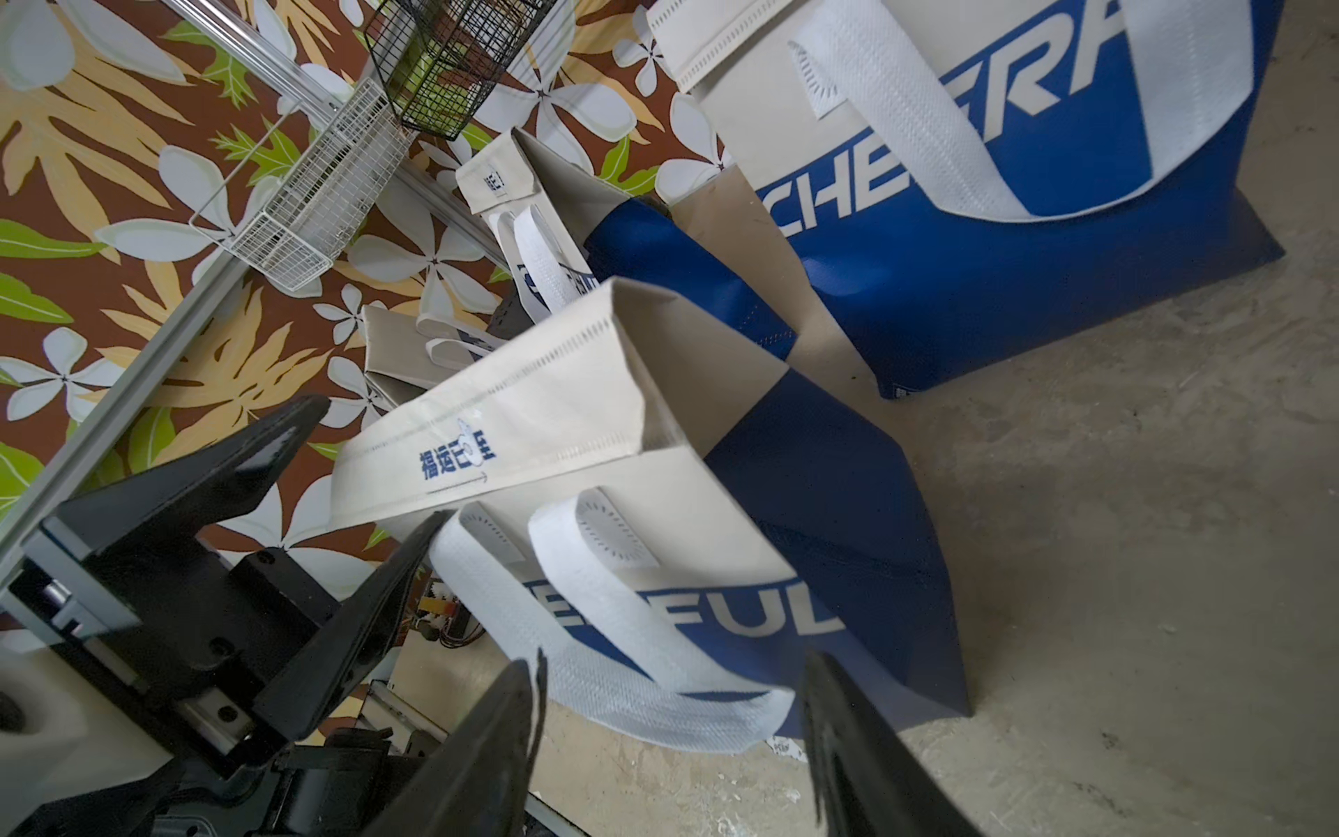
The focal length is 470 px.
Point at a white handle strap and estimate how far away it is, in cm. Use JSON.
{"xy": [593, 684], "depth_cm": 18.1}
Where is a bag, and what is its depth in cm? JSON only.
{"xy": [630, 428], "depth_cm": 11.0}
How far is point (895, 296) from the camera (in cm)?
25.5
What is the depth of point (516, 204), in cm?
34.6
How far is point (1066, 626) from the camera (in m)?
0.225
